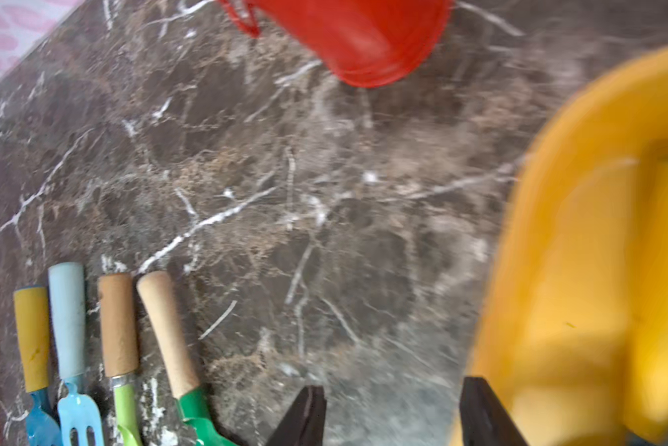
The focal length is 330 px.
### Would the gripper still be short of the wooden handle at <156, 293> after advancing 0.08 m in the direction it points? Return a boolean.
true

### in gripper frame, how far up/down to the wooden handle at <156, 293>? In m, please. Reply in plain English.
The TCP, moving up or down in the gripper frame to center on the wooden handle at <156, 293>, needs to go 0.075 m down.

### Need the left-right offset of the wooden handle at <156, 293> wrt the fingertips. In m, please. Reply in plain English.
The off-center distance of the wooden handle at <156, 293> from the gripper centerline is 0.179 m to the left.

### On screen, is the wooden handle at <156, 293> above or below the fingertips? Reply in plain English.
In the frame, the wooden handle at <156, 293> is above the fingertips.

